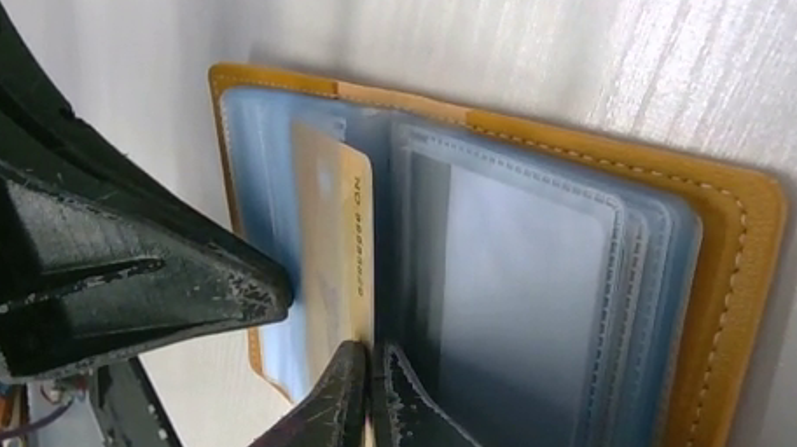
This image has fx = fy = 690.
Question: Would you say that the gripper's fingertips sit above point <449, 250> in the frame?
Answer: no

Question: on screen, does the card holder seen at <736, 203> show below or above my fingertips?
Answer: above

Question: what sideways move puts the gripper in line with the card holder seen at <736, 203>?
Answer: right 4.9 cm

